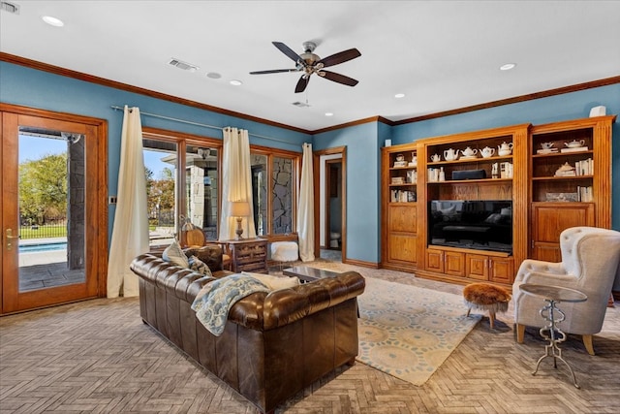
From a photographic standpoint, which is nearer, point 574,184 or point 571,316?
point 571,316

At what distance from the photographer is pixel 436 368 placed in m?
2.47

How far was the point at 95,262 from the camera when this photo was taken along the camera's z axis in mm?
4234

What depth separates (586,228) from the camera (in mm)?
3117

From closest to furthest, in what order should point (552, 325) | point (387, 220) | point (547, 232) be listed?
point (552, 325), point (547, 232), point (387, 220)

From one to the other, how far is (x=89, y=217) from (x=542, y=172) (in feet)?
21.8

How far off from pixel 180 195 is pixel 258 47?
2859 mm

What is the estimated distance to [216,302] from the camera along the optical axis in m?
1.95

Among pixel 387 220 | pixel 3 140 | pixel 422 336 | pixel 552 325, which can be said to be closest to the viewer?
pixel 552 325

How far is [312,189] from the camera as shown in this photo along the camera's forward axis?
7.07 meters

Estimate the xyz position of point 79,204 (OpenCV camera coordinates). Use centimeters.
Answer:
(-307, -4, 413)

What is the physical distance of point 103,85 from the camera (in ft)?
14.1

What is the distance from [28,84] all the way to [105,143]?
3.24 ft

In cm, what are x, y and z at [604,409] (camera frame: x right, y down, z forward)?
(191, 131, 200)

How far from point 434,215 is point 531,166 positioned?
1584 mm

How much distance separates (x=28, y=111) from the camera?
12.2 ft

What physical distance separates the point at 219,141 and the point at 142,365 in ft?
13.0

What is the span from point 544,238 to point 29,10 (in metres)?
6.55

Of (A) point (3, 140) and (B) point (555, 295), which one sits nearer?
(B) point (555, 295)

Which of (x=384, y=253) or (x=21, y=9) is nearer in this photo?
(x=21, y=9)

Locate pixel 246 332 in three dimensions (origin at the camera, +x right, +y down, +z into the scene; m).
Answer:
(-0.39, 0.78, 1.92)

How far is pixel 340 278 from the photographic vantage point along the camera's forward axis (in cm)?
237

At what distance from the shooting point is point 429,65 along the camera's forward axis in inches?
150
